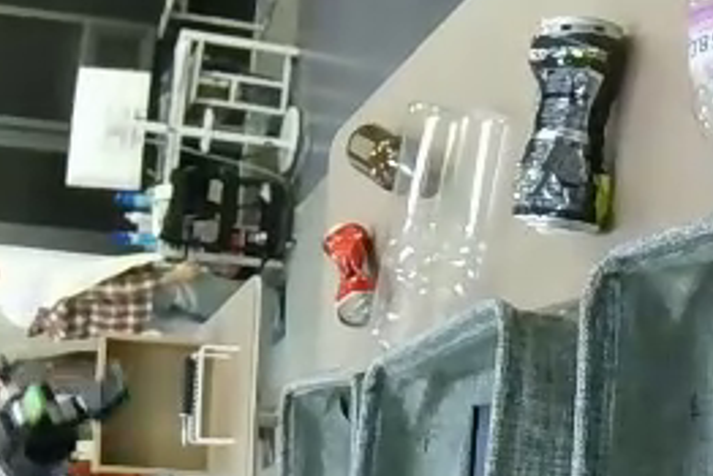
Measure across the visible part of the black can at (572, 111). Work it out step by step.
Physical size ≈ 12.9 cm
Edge pixels: (560, 229), (582, 18)
Apparent size = √((582 - 560)² + (229 - 18)²) = 212 px
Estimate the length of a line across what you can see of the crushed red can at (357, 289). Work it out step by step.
Physical size ≈ 11.2 cm
Edge pixels: (345, 224), (364, 325)
Apparent size = √((364 - 345)² + (325 - 224)²) = 103 px
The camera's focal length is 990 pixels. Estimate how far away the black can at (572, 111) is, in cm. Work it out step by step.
Distance from the camera = focal length · physical size / apparent size = 990 · 12.9 / 212 = 60.2 cm
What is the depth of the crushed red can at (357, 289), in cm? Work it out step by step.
Distance from the camera = focal length · physical size / apparent size = 990 · 11.2 / 103 = 107.7 cm
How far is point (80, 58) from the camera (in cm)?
581.2
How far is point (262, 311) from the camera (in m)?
2.408
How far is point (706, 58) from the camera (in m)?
0.430
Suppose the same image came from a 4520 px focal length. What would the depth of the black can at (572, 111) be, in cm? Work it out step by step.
Distance from the camera = focal length · physical size / apparent size = 4520 · 12.9 / 212 = 275.0 cm
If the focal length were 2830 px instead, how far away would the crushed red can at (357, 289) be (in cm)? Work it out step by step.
Distance from the camera = focal length · physical size / apparent size = 2830 · 11.2 / 103 = 307.7 cm
